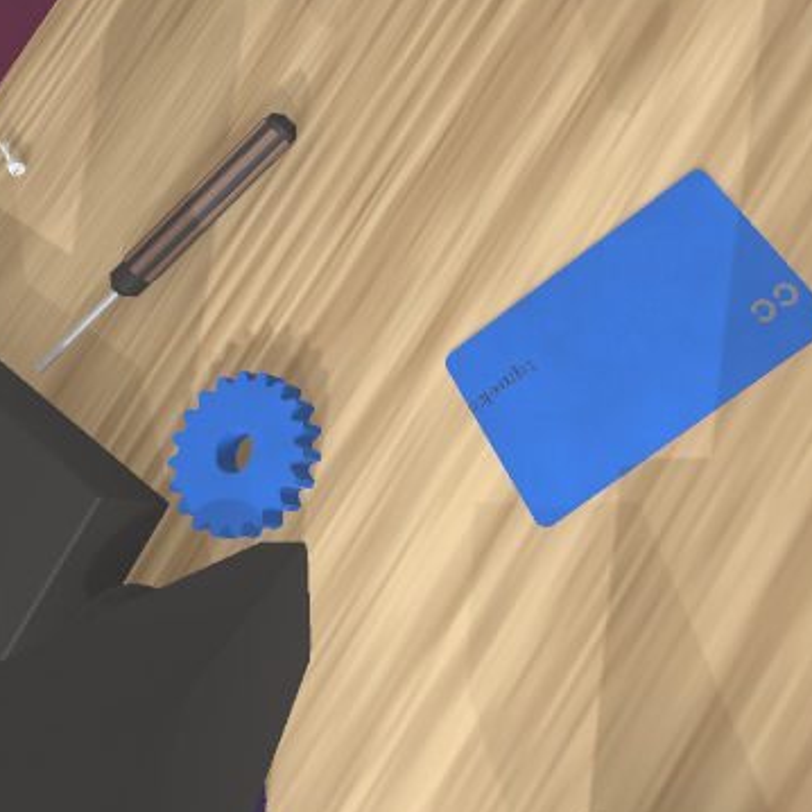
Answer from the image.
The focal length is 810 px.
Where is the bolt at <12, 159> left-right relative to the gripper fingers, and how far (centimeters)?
20 cm to the left
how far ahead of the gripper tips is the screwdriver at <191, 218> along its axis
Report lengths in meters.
0.16 m
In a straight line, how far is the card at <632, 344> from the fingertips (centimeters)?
11 cm
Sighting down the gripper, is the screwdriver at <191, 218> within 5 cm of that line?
no
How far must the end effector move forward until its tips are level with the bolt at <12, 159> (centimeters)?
22 cm
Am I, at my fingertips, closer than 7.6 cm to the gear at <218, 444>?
no
